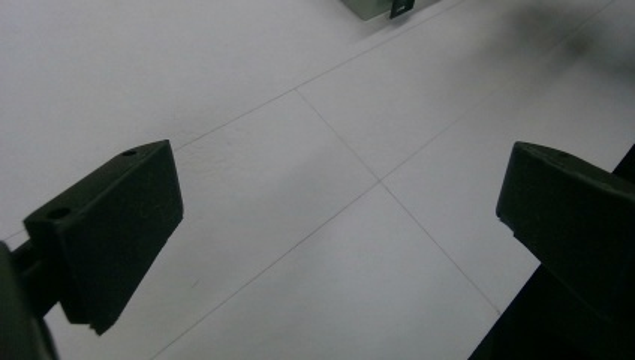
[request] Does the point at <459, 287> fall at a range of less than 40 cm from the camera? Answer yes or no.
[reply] Yes
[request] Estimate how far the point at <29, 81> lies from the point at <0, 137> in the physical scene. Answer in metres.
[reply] Estimated: 0.042 m.
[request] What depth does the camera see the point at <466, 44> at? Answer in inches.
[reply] Estimated at 11.8 in.
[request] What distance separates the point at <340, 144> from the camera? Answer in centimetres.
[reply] Somewhere near 22.6 cm.
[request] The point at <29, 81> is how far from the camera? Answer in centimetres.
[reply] It's roughly 20.5 cm from the lens.
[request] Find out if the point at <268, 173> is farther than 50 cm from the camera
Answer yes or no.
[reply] No
